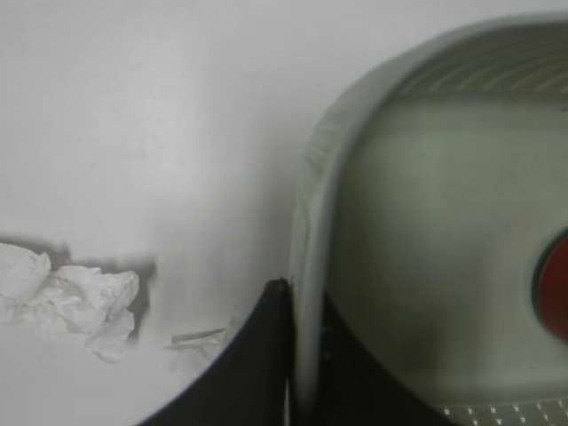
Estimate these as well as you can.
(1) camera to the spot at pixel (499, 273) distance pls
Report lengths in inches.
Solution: 7.0 in
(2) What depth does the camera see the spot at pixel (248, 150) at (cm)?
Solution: 21.3 cm
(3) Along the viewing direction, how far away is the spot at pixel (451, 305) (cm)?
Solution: 17.5 cm
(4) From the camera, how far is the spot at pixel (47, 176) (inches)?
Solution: 8.0 in
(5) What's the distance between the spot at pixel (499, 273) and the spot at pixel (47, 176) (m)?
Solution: 0.202 m
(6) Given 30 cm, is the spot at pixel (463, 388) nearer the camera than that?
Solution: Yep
